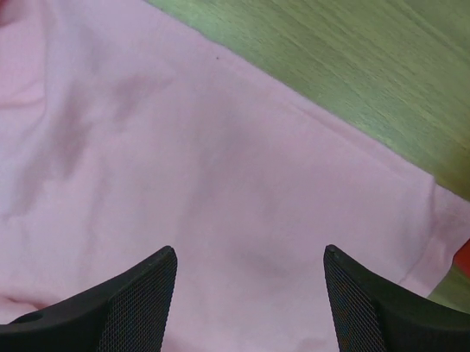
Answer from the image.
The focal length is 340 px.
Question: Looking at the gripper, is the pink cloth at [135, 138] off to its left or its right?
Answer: Left

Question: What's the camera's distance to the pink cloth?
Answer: 21.6cm

